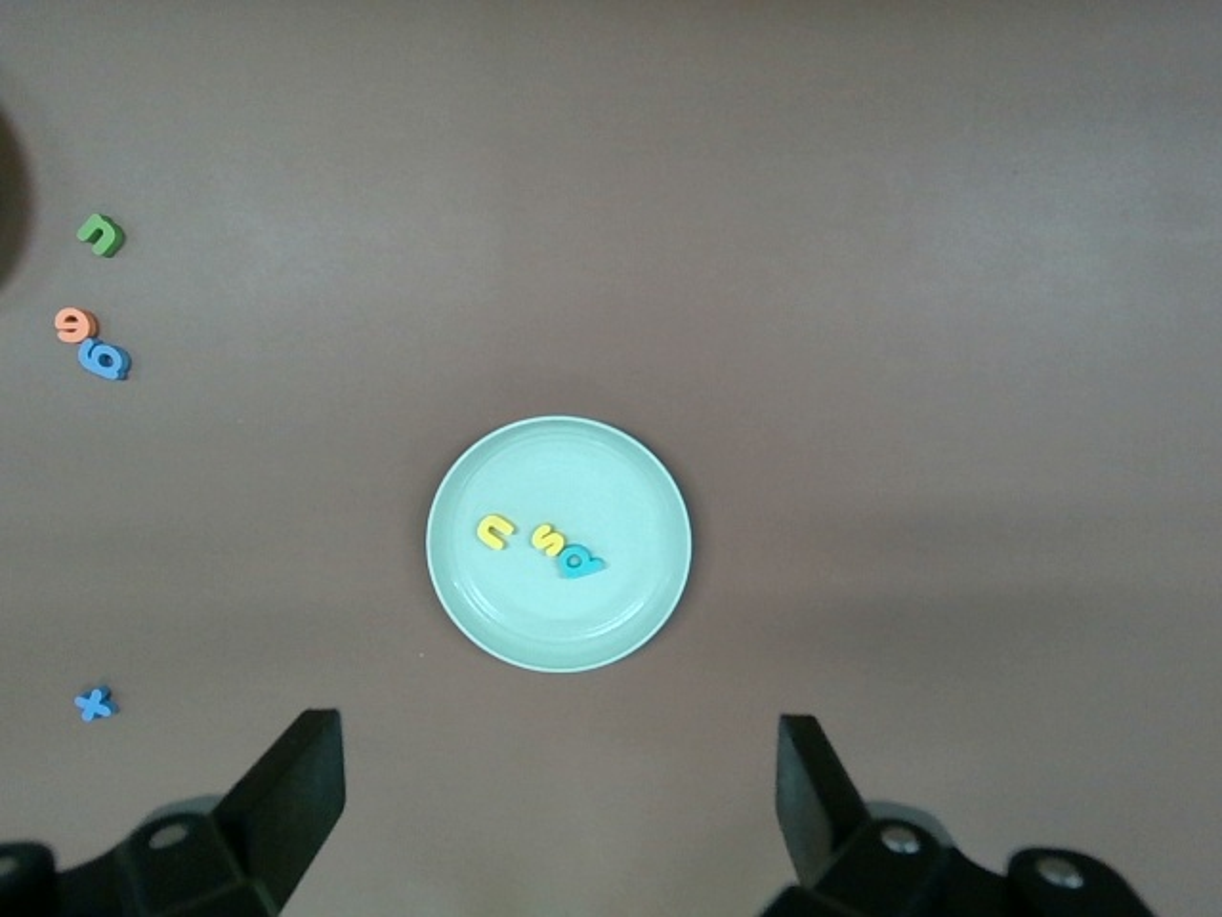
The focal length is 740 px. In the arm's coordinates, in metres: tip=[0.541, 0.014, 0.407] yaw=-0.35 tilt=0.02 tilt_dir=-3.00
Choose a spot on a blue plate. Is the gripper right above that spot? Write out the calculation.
Blue plate: at (575, 610)
Where the gripper would land: (605, 473)
Offset right in the image ~ -0.025 m
Offset up in the image ~ -0.108 m
Image right, in the arm's axes = (cos(yaw), sin(yaw)) = (cos(-0.35), sin(-0.35)) = (0.939, -0.343)
Image up, in the arm's axes = (-sin(yaw), cos(yaw)) = (0.343, 0.939)
Move = offset right * image right + offset up * image up = -0.025 * (0.939, -0.343) + (-0.108) * (0.343, 0.939) = (-0.061, -0.093) m
Goal = tip + move = (0.541, 0.014) + (-0.061, -0.093) = (0.480, -0.079) m
Length of the move = sqrt((-0.061)**2 + (-0.093)**2) = 0.111 m
Lined up (within 0.02 m)? 0.111 >= 0.02, so no
